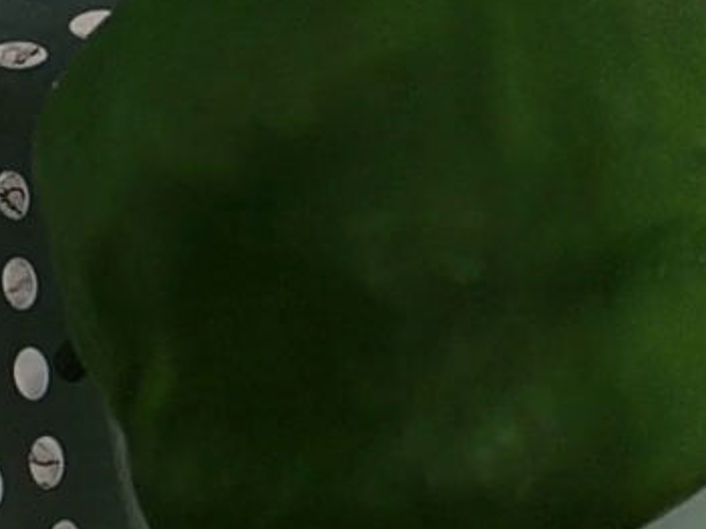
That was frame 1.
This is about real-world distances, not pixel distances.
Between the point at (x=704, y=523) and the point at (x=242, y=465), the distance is 89 mm.
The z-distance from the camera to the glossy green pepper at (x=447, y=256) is 50 mm.
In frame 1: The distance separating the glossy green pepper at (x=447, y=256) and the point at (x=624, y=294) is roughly 17 mm.
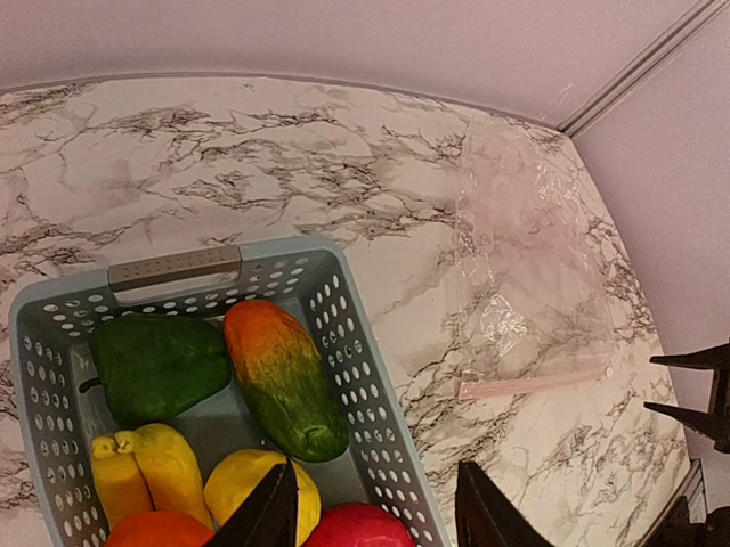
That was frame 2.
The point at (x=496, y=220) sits 460 mm from the camera.
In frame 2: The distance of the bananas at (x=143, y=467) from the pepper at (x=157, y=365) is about 62 mm.
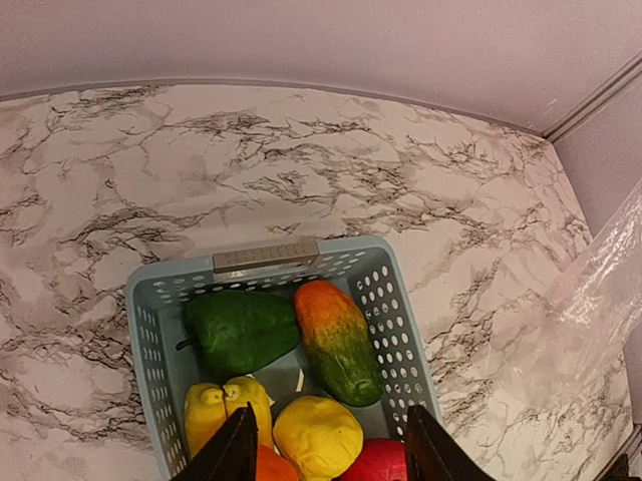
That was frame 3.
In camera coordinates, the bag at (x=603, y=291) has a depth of 541 mm.
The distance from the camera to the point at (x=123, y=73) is 355 mm.
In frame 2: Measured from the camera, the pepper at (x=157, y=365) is 193 mm away.
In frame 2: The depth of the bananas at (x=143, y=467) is 175 mm.
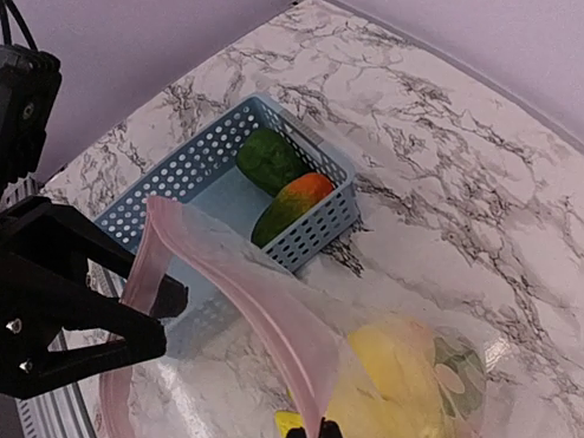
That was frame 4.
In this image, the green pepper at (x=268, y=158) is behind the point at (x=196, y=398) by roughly 66 mm.
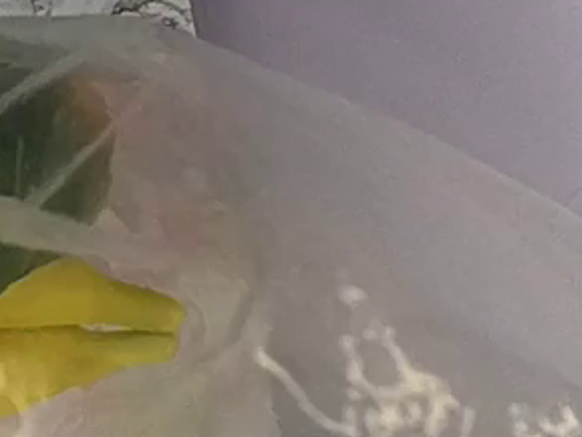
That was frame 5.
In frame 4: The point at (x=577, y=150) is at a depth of 425 mm.
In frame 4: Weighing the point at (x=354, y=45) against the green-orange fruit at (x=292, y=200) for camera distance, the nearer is the green-orange fruit at (x=292, y=200).
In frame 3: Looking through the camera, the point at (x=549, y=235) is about 518 mm away.
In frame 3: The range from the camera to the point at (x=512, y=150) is 570 mm.
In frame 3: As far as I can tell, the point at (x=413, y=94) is 519 mm from the camera.
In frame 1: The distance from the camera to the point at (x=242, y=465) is 52 mm.
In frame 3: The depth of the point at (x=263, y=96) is 410 mm.
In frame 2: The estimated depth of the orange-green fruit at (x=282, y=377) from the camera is 225 mm.
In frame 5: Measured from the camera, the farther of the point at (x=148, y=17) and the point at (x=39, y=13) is the point at (x=148, y=17).
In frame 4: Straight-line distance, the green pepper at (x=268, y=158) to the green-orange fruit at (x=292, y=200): 71 mm.
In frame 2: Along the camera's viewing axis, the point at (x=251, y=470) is 198 mm out.
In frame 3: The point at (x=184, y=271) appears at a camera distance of 220 mm.
